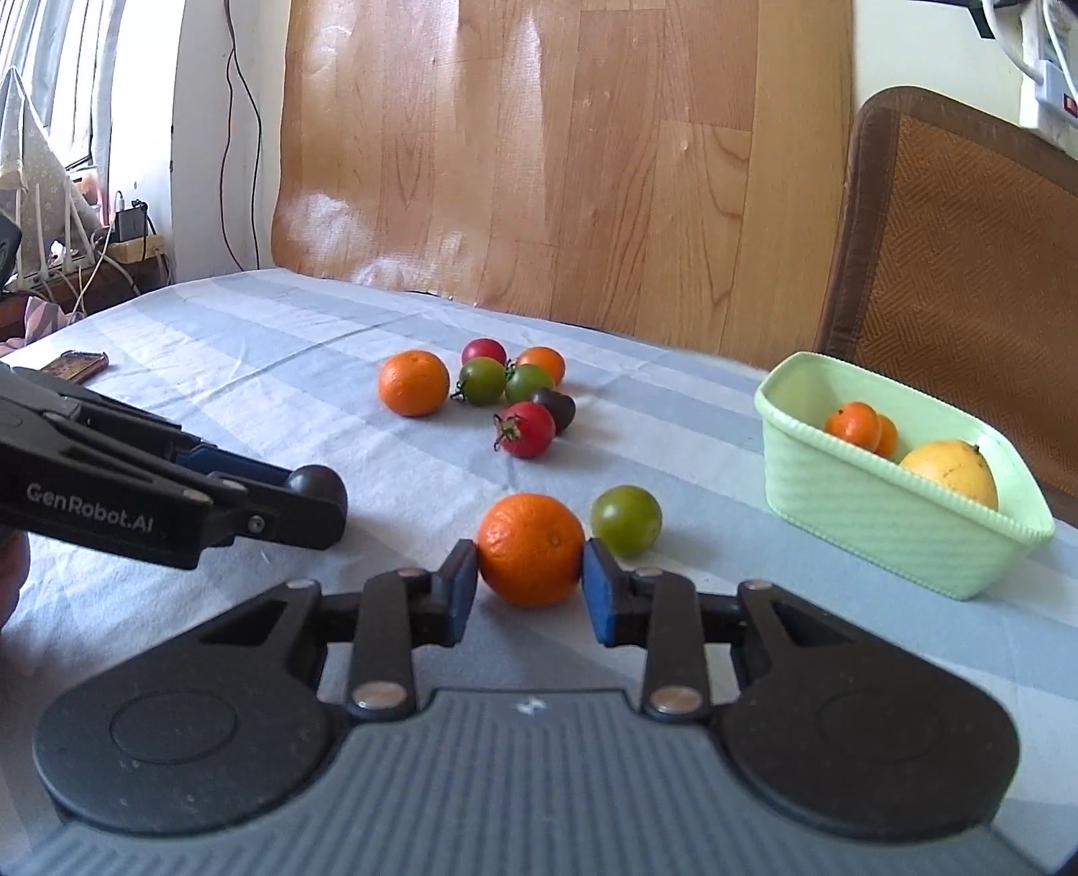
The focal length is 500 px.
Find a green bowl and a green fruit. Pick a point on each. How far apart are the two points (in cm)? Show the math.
Green bowl: pixel (851, 497), depth ≈ 18.0 cm
Green fruit: pixel (626, 515), depth ≈ 18.2 cm
Offset across the image ≈ 10.1 cm
Depth offset = 18.2 - 18.0 = 0.2 cm
Total distance = sqrt(offset across the image^2 + depth offset^2) = sqrt(10.1^2 + 0.2^2) = 10.1 cm
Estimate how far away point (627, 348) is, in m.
0.459
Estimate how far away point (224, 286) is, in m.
0.544
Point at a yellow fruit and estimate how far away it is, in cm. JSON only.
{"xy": [956, 466], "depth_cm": 16.1}
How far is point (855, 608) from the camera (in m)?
0.163
